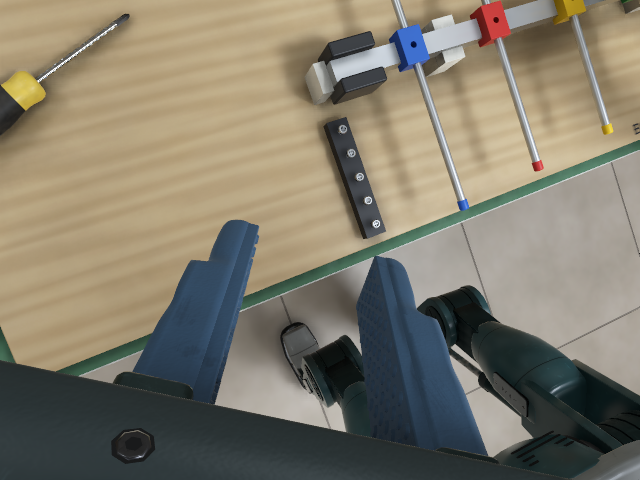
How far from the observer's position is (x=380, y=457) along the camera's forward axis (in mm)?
63

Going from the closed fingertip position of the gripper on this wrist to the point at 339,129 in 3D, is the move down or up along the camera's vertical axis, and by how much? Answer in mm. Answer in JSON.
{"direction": "up", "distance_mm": 118}

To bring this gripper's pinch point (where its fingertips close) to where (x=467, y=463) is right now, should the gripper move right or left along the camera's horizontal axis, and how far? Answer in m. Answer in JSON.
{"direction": "right", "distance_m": 0.024}

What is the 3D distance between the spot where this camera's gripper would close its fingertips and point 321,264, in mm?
341

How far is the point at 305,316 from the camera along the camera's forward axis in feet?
4.527

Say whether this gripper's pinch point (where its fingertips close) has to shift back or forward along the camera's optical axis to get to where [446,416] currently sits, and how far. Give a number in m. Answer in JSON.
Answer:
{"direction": "back", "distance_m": 0.060}

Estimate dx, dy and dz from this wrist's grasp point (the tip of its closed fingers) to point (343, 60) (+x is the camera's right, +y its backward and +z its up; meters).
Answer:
(0.025, -0.295, 0.176)

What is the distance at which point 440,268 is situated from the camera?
1.483 metres

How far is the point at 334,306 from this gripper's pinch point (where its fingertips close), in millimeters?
1263

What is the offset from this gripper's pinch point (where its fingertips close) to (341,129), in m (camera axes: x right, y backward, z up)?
(0.025, -0.324, 0.119)

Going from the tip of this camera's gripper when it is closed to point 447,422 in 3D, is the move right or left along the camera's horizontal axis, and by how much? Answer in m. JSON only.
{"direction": "right", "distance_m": 0.027}

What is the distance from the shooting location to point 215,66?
468 millimetres

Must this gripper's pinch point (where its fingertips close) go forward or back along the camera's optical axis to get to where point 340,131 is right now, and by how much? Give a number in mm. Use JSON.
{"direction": "forward", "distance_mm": 321}

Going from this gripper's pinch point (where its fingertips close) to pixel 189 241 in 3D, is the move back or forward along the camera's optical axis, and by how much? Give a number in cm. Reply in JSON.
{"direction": "forward", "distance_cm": 30.9}

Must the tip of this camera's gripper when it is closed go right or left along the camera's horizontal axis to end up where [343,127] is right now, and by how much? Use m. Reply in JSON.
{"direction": "right", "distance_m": 0.027}

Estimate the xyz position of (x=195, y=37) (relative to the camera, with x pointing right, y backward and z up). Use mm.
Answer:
(-121, -463, 196)

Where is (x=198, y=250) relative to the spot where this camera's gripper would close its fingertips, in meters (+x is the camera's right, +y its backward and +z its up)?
(-0.114, -0.311, -0.002)
